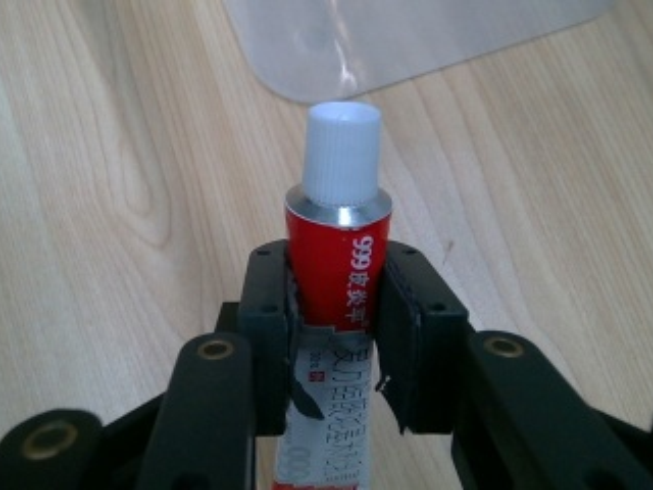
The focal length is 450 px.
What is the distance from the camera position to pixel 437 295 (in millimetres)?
80

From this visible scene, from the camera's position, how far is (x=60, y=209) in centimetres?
15.4

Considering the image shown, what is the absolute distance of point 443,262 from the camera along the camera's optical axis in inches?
6.90

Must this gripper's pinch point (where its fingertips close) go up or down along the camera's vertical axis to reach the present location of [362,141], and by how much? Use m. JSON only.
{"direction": "up", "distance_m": 0.026}

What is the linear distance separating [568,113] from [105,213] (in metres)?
0.19

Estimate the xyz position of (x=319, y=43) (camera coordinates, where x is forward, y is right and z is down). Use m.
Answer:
(0.179, -0.003, -0.081)

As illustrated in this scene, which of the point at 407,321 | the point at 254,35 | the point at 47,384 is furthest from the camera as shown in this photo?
the point at 254,35

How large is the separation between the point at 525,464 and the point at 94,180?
158mm

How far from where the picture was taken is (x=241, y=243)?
16.3cm

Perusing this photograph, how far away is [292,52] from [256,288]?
5.02 inches

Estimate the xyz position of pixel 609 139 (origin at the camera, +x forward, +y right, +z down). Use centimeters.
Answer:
(19.5, 11.9, -4.4)

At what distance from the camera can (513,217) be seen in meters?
0.18

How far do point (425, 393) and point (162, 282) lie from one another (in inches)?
4.33

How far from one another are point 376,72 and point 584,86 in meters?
0.09

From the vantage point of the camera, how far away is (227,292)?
160 millimetres

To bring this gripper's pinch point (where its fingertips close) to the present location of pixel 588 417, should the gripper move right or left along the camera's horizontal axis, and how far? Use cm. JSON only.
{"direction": "right", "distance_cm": 3.2}

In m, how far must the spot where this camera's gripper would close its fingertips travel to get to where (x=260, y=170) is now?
0.07

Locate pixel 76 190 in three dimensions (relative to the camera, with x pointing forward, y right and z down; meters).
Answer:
(0.156, -0.092, -0.020)

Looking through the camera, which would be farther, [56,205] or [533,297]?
[533,297]

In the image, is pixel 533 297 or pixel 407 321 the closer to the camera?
pixel 407 321

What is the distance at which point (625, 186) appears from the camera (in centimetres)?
19.3

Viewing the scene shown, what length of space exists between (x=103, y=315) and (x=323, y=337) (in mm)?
97

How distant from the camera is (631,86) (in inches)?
7.89

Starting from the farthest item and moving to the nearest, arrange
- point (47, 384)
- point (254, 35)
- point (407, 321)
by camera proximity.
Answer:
point (254, 35)
point (47, 384)
point (407, 321)

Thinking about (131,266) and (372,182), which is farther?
(131,266)

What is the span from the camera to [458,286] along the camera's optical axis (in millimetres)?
175

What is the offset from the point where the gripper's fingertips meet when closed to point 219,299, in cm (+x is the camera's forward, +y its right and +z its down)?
(4.6, -4.0, 1.3)
